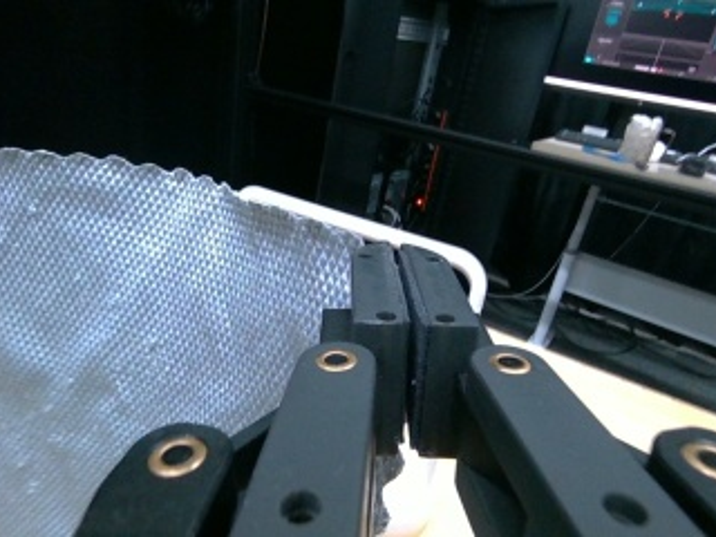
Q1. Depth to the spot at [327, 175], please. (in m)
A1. 1.58 m

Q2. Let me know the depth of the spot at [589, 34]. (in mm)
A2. 1390 mm

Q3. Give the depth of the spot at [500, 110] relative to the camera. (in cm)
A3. 173 cm

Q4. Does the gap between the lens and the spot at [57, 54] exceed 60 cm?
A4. yep

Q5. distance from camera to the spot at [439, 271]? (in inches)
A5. 4 in

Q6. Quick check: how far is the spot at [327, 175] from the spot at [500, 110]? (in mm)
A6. 672 mm

